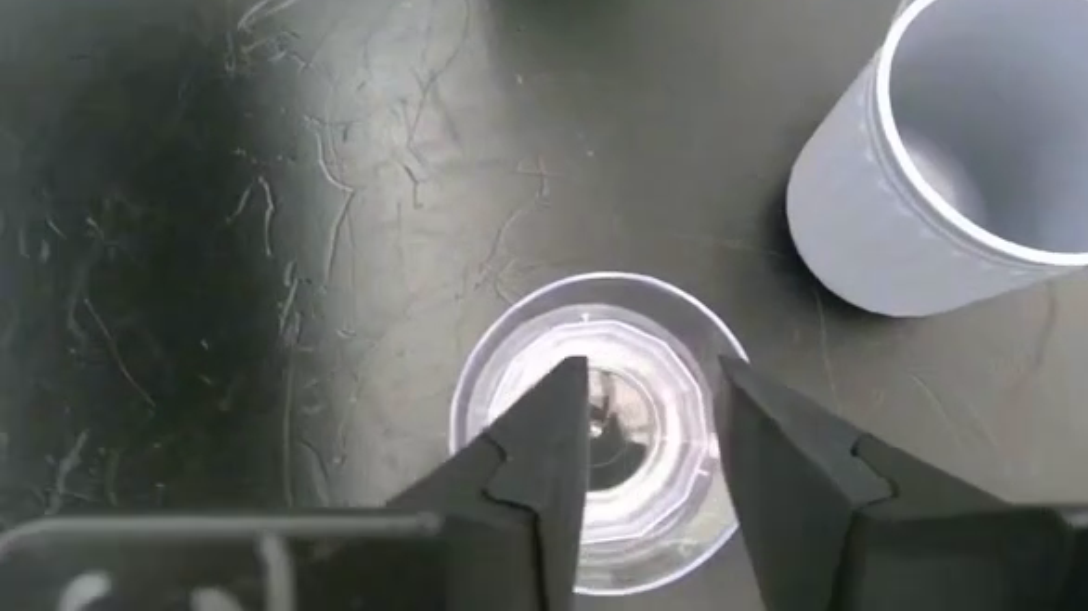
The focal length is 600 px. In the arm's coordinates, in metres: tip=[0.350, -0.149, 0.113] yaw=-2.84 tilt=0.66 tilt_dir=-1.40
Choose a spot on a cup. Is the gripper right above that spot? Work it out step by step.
Cup: pixel (988, 177)
Spot straight below the gripper: (600, 425)
Error right in the image ≈ 0.143 m
Error up in the image ≈ 0.089 m
Image right, in the arm's axes = (cos(yaw), sin(yaw)) = (cos(-2.84), sin(-2.84)) = (-0.955, -0.297)
Image up, in the arm's axes = (-sin(yaw), cos(yaw)) = (0.297, -0.955)
Move = error right × image right + error up × image up = 0.143 × (-0.955, -0.297) + 0.089 × (0.297, -0.955) = (-0.110, -0.127) m
Goal = tip + move = (0.350, -0.149) + (-0.110, -0.127) = (0.240, -0.276) m
Length of the move = √((-0.110)² + (-0.127)²) = 0.168 m
Lined up (within 0.02 m)? 0.168 ≥ 0.02, so no
